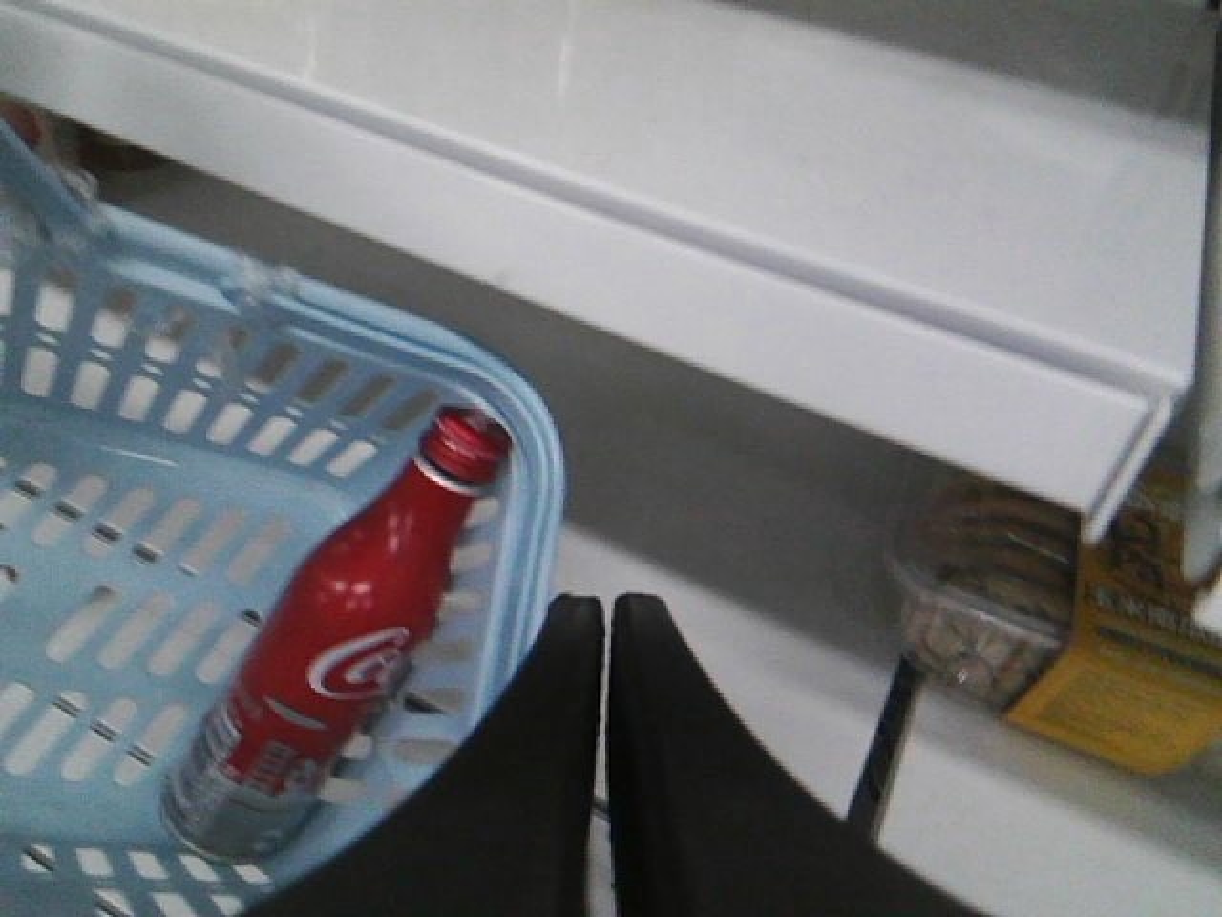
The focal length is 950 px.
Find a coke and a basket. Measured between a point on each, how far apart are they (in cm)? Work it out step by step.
Coke: pixel (325, 660), depth: about 32.3 cm
Basket: pixel (205, 405), depth: about 37.6 cm
Offset across the image: about 10.8 cm
Depth offset = 37.6 - 32.3 = 5.3 cm
Distance = sqrt(offset across the image^2 + depth offset^2) = sqrt(10.8^2 + 5.3^2) = 12.0 cm
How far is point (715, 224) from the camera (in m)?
0.240
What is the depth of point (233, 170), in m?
0.291
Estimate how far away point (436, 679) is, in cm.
33.2
